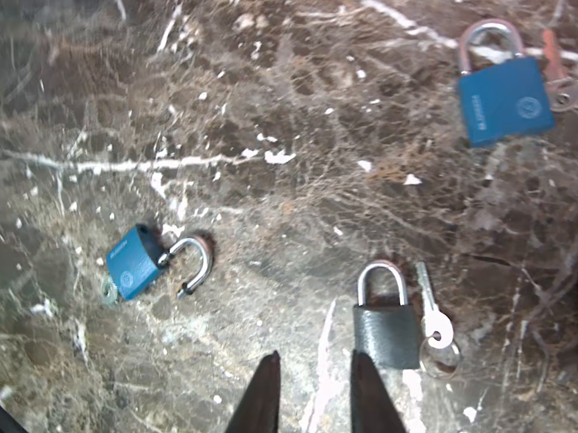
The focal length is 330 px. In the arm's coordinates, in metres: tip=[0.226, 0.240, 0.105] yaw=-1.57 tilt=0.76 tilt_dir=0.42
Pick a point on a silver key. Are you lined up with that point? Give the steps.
Silver key: pixel (437, 324)
Going straight down, the gripper lands at: (366, 320)
Error right in the picture ≈ 0.035 m
Error up in the picture ≈ -0.002 m
Picture right, in the arm's axes = (cos(yaw), sin(yaw)) = (cos(-1.57), sin(-1.57)) = (0.001, -1.000)
Picture up, in the arm's axes = (-sin(yaw), cos(yaw)) = (1.000, 0.001)
Move = error right * picture right + error up * picture up = 0.035 * (0.001, -1.000) + (-0.002) * (1.000, 0.001) = (-0.002, -0.035) m
New position = tip + move = (0.226, 0.240) + (-0.002, -0.035) = (0.224, 0.205) m
Distance to move = sqrt((-0.002)^2 + (-0.035)^2) = 0.035 m
Lined up (within 0.02 m)? 0.035 >= 0.02, so no
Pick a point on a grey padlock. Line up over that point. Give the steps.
Grey padlock: pixel (385, 324)
Going straight down, the gripper lands at: (366, 320)
Error right in the picture ≈ 0.010 m
Error up in the picture ≈ -0.001 m
Picture right, in the arm's axes = (cos(yaw), sin(yaw)) = (cos(-1.57), sin(-1.57)) = (0.001, -1.000)
Picture up, in the arm's axes = (-sin(yaw), cos(yaw)) = (1.000, 0.001)
Move = error right * picture right + error up * picture up = 0.010 * (0.001, -1.000) + (-0.001) * (1.000, 0.001) = (-0.001, -0.010) m
New position = tip + move = (0.226, 0.240) + (-0.001, -0.010) = (0.225, 0.230) m
Distance to move = sqrt((-0.001)^2 + (-0.010)^2) = 0.010 m
Lined up before moving (within 0.02 m)? 0.010 < 0.02, so yes
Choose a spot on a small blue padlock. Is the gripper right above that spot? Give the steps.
Small blue padlock: pixel (502, 93)
Going straight down, the gripper lands at: (366, 320)
Error right in the picture ≈ 0.074 m
Error up in the picture ≈ 0.104 m
Picture right, in the arm's axes = (cos(yaw), sin(yaw)) = (cos(-1.57), sin(-1.57)) = (0.001, -1.000)
Picture up, in the arm's axes = (-sin(yaw), cos(yaw)) = (1.000, 0.001)
Move = error right * picture right + error up * picture up = 0.074 * (0.001, -1.000) + 0.104 * (1.000, 0.001) = (0.104, -0.074) m
New position = tip + move = (0.226, 0.240) + (0.104, -0.074) = (0.330, 0.166) m
Distance to move = sqrt(0.104^2 + (-0.074)^2) = 0.128 m
Lined up (within 0.02 m)? 0.128 >= 0.02, so no
